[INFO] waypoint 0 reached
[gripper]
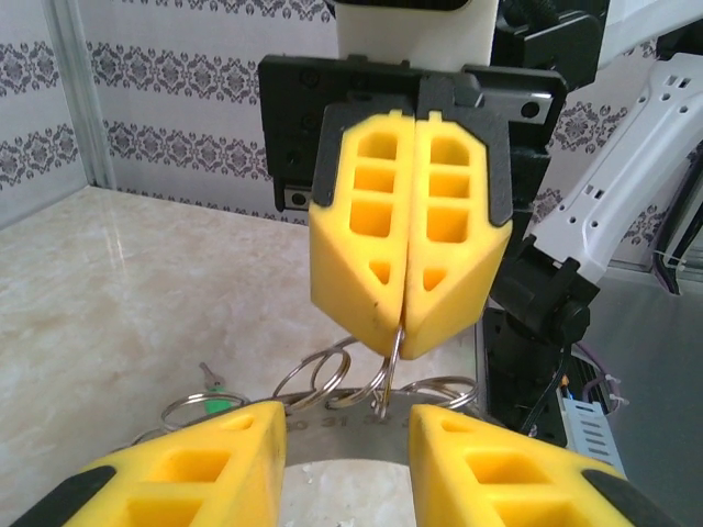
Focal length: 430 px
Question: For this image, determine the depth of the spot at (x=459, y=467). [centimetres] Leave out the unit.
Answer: 6.6

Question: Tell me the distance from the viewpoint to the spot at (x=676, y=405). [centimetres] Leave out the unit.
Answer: 45.4

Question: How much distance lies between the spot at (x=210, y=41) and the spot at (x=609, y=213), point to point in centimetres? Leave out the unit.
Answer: 63.1

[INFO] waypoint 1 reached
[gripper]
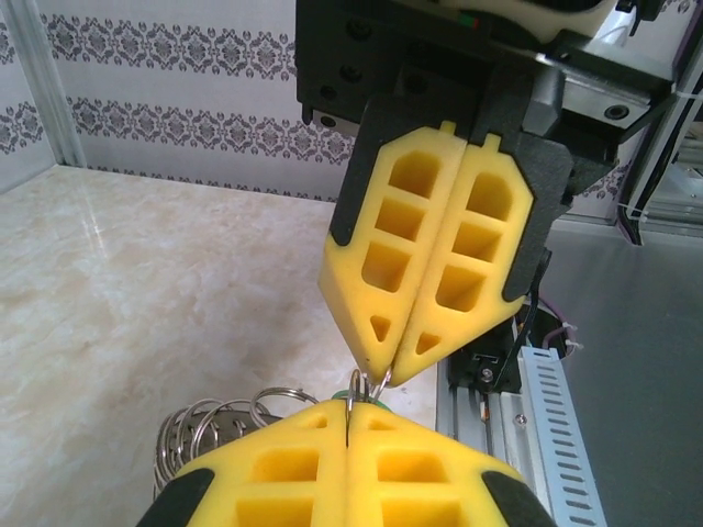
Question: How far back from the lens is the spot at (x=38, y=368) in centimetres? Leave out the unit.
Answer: 41.6

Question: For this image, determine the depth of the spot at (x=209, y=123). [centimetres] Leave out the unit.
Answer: 76.6

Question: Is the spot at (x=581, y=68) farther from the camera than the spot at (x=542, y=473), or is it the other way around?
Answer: spot at (x=542, y=473)

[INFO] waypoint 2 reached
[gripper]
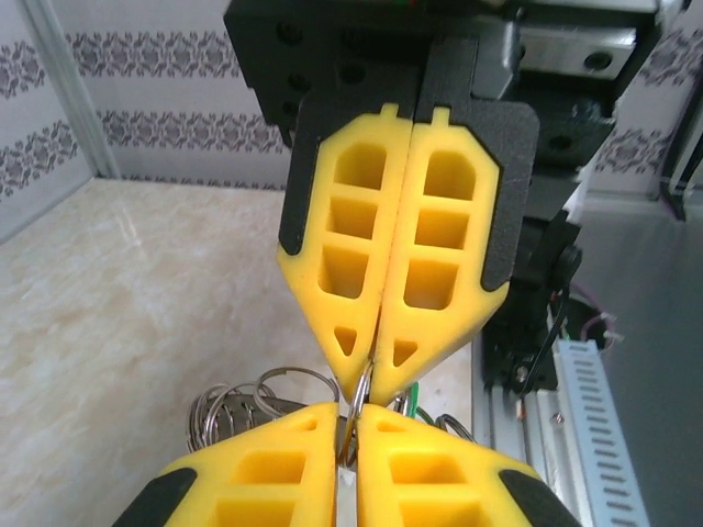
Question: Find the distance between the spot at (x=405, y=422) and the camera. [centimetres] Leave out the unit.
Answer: 8.2

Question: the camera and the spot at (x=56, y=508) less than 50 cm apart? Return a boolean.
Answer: True

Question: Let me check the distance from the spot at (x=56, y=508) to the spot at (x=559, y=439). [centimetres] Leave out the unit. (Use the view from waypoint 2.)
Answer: 43.1

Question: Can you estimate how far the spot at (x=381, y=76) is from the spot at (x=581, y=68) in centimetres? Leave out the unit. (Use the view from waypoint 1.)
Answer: 5.2

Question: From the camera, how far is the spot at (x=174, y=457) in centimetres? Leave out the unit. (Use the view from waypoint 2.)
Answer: 38.3

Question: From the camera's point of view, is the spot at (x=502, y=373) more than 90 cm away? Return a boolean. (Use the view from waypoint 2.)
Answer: False

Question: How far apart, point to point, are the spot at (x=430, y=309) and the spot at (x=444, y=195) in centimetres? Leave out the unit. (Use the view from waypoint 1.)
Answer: 2.8

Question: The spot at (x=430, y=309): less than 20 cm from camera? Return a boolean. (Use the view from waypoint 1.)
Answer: True

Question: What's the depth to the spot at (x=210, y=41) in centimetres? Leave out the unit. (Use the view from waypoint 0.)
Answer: 68.7

